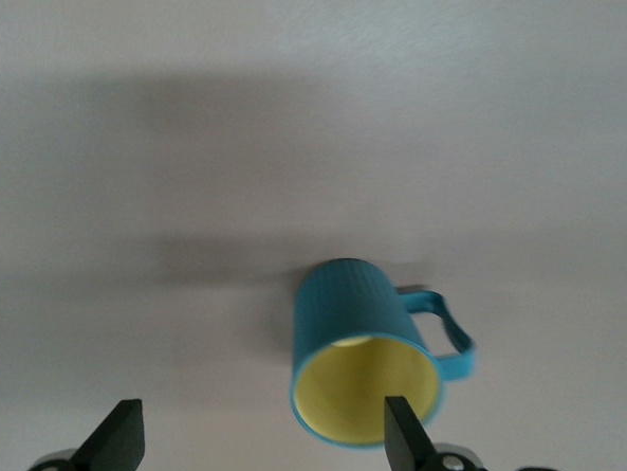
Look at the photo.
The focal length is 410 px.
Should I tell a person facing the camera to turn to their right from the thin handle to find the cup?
yes
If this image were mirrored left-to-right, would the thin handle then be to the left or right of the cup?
left
